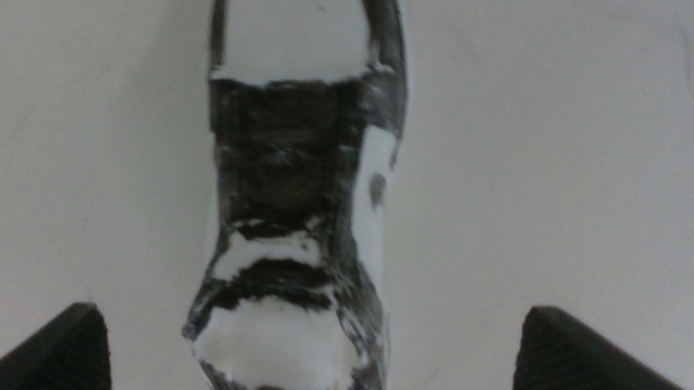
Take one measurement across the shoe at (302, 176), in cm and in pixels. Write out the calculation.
Actual size ≈ 5.1 cm
Edges: (217, 170), (386, 182)
Apparent size = √((386 - 217)² + (182 - 170)²) = 169 px
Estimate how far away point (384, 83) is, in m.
0.188
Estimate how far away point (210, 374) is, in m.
0.176
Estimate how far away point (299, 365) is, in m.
0.167
